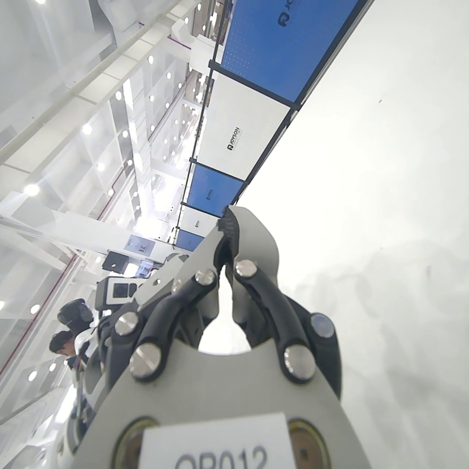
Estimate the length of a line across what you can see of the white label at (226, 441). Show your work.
Physical size ≈ 3.3 cm
Endpoints: (142, 441), (289, 441)
Size in the image = 289 − 142 = 147 px
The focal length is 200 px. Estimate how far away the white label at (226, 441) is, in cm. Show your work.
Depth = focal length × physical size ÷ size in the image = 200 × 3.3 ÷ 147 = 4.5 cm
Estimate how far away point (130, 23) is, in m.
4.758
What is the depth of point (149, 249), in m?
4.823
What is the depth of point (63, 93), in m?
4.282
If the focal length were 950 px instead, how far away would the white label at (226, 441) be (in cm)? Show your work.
Depth = focal length × physical size ÷ size in the image = 950 × 3.3 ÷ 147 = 21.3 cm
